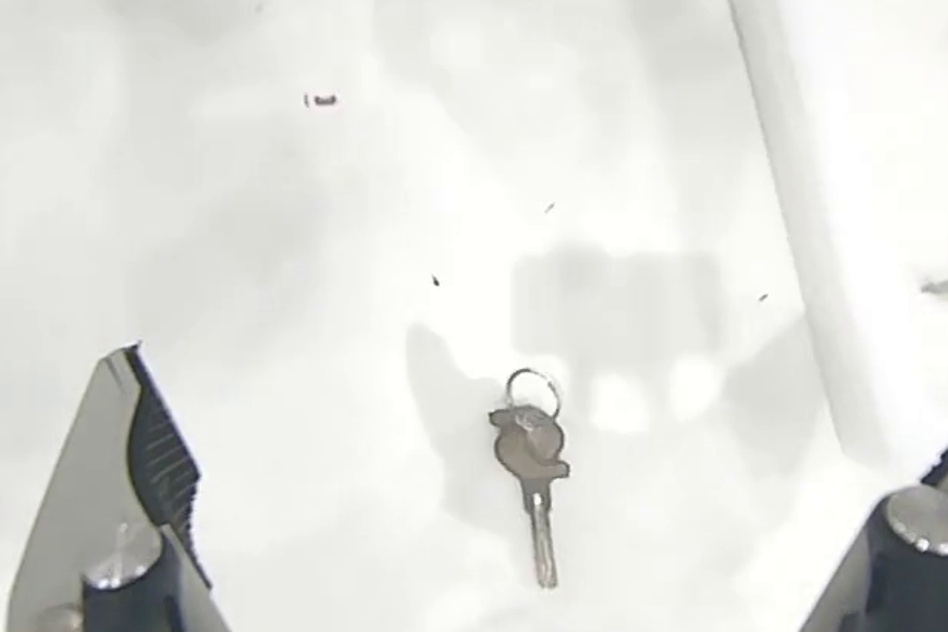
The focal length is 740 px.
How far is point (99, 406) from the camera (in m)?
0.098
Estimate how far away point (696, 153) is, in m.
0.252
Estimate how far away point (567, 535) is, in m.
0.255
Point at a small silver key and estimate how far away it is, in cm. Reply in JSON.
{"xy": [533, 471], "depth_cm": 25.2}
